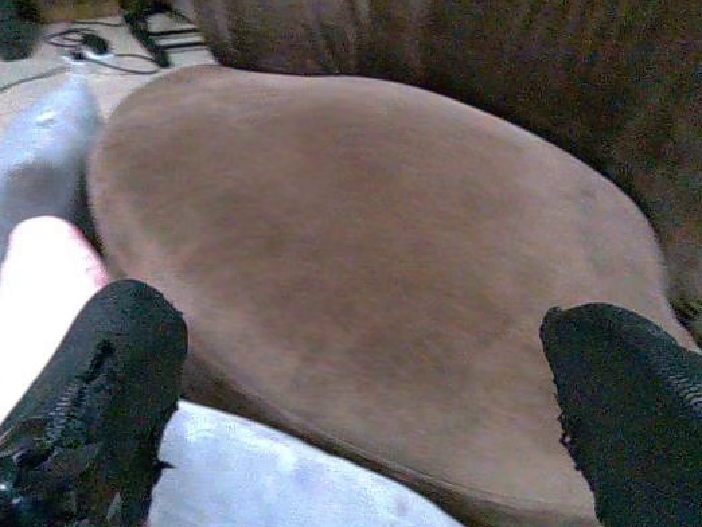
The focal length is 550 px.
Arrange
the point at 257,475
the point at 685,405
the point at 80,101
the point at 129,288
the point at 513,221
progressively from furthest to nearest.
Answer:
the point at 80,101 → the point at 513,221 → the point at 257,475 → the point at 129,288 → the point at 685,405

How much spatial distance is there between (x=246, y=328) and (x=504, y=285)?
0.651 ft

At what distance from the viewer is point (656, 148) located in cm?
56.3

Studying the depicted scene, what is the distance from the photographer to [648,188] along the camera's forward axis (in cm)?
56.9

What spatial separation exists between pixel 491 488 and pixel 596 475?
0.27m

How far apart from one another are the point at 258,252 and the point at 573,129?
441 mm

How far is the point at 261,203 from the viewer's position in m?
0.46

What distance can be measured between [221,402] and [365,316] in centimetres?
12.0

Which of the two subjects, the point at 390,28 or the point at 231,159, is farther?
the point at 390,28

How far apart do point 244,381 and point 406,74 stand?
567 millimetres

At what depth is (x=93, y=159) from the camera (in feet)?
1.86

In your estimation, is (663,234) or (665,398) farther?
(663,234)

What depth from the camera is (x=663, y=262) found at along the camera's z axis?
50.3 cm

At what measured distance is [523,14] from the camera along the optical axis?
66.3 centimetres

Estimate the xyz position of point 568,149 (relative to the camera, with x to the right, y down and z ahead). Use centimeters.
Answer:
(26.3, -13.8, 67.6)

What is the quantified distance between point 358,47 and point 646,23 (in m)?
0.36

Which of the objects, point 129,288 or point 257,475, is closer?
point 129,288

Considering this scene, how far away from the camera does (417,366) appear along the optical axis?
36.1cm

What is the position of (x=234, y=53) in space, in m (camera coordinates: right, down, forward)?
(-0.162, -0.291, 0.747)

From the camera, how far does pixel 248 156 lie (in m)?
0.51

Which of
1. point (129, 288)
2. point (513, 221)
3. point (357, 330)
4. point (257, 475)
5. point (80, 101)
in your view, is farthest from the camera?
point (80, 101)

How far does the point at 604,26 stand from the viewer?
1.992 feet

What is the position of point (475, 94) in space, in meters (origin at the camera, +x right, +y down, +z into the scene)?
(0.165, -0.225, 0.740)
